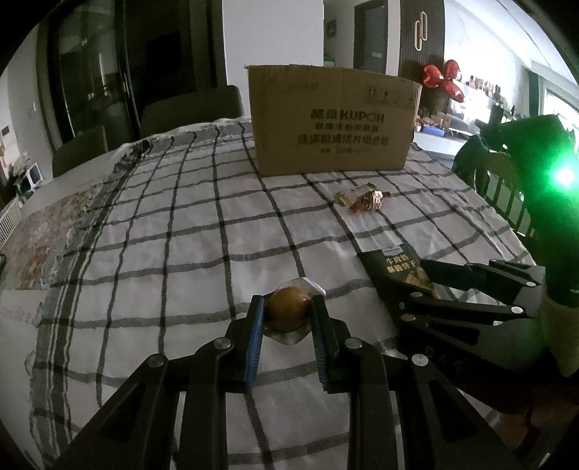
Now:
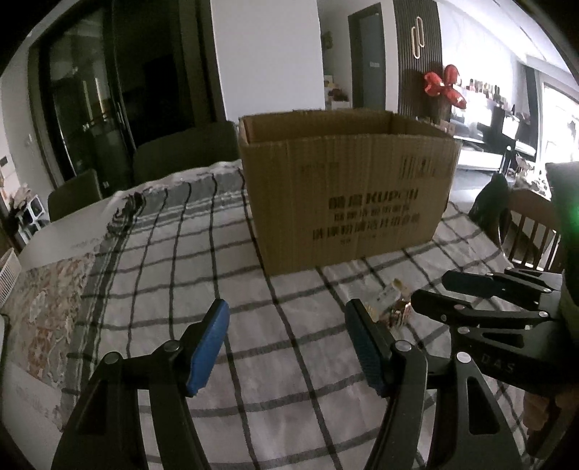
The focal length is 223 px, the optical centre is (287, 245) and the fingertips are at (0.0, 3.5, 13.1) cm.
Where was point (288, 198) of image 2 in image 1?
[281, 105]
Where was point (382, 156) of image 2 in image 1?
[350, 82]
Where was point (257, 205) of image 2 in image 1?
[256, 110]
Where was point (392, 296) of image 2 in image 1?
[364, 190]
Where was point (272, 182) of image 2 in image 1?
[270, 92]
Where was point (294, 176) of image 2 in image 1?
[285, 90]
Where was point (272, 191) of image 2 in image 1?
[270, 99]
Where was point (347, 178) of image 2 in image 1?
[324, 96]
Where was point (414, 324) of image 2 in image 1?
[386, 213]
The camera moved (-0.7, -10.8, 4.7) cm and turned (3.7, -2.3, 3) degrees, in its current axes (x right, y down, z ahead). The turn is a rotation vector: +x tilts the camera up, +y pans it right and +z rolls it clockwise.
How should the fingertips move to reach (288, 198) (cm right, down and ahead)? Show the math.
Match in image 1: (281, 105)
Lens distortion: too large to triangulate
Depth ≈ 18.6 cm
Right of the camera = (x - centre x) × depth / focal length = (288 - 287) × 18.6 / 223 = 0.1 cm
Down from the camera = (y - centre y) × depth / focal length = (198 - 245) × 18.6 / 223 = -3.9 cm
Offset = (right, down, depth) - fingertips = (0.1, -3.9, 18.6) - (0.0, 3.5, 13.1) = (0.1, -7.4, 5.5) cm
Would the fingertips close on that exact spot? no
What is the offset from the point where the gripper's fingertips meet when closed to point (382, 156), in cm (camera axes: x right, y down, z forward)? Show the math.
Match in image 1: (350, 82)
Lens distortion: too large to triangulate
Depth ≈ 16.9 cm
Right of the camera ≈ 8.2 cm
Down from the camera ≈ -7.7 cm
Offset = (right, down, depth) - fingertips = (8.2, -7.7, 16.9) - (0.0, 3.5, 13.1) = (8.2, -11.2, 3.8) cm
Would the fingertips close on that exact spot? no
